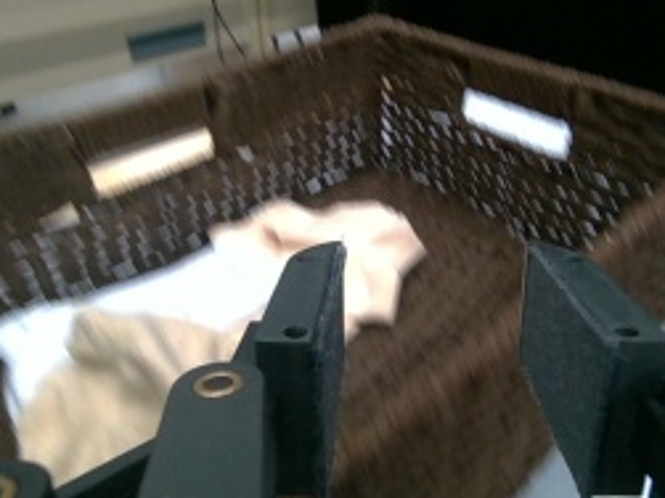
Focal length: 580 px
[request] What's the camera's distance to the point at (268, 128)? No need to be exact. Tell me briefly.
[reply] In camera coordinates, the point at (268, 128) has a depth of 39 centimeters.
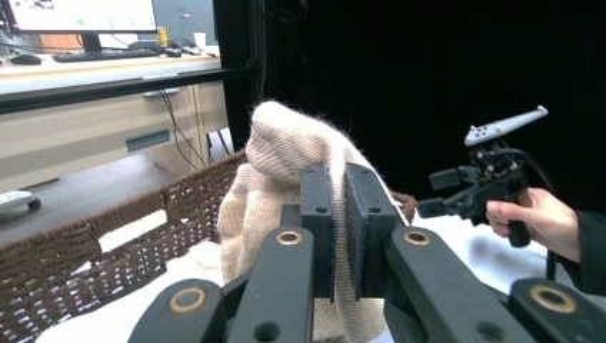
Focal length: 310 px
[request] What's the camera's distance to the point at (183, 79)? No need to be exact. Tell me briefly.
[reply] In camera coordinates, the point at (183, 79) has a depth of 130 centimeters.
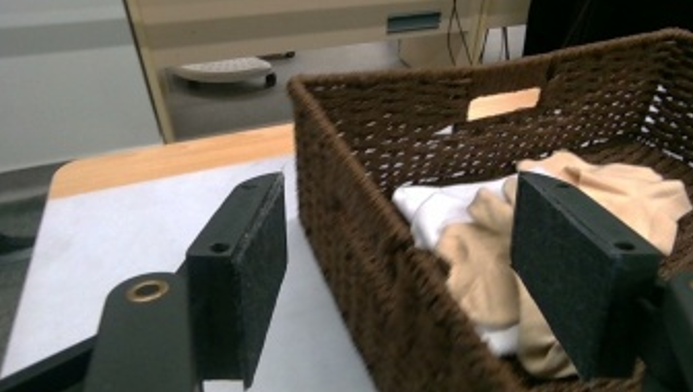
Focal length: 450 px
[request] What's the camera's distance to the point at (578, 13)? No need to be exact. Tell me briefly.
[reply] In camera coordinates, the point at (578, 13) has a depth of 144 centimeters.
